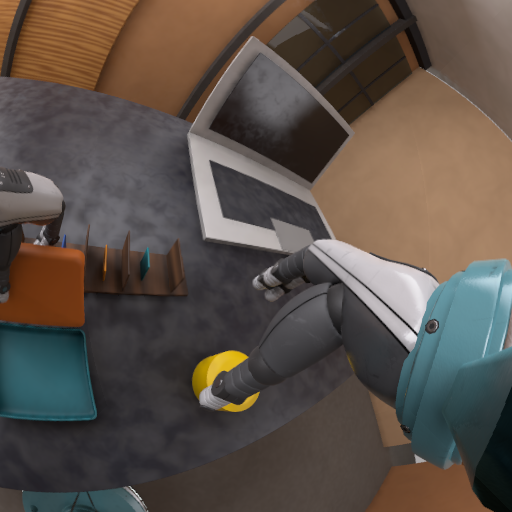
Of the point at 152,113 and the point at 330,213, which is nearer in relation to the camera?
the point at 152,113

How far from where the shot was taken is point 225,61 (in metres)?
1.300

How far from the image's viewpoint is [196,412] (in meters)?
0.272

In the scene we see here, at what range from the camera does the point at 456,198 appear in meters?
1.426

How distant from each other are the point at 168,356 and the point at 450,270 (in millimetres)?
2232

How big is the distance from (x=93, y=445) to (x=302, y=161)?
3.690 feet

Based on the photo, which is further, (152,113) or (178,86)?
(178,86)

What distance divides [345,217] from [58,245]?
252.8cm

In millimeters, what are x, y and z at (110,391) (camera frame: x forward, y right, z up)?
(212, -196, -182)

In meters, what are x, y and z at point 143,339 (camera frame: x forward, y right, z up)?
(0.287, -0.169, -0.126)

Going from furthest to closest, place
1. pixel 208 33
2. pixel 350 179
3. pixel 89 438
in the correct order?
pixel 350 179, pixel 208 33, pixel 89 438

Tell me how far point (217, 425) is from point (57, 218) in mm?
357

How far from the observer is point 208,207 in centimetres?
52.1

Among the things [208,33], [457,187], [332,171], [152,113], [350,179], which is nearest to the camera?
[152,113]

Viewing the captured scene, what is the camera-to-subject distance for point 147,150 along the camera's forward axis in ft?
1.641

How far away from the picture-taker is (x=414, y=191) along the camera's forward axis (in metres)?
1.762

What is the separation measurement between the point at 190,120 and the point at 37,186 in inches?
87.68

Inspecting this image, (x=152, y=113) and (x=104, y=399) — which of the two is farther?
(x=152, y=113)

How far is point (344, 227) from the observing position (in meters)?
2.356

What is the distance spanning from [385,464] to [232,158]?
3.193 meters

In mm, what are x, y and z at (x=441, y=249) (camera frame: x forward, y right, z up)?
(1542, 1721, 60)

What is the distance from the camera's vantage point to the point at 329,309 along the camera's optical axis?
0.262ft

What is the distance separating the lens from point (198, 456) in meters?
0.227
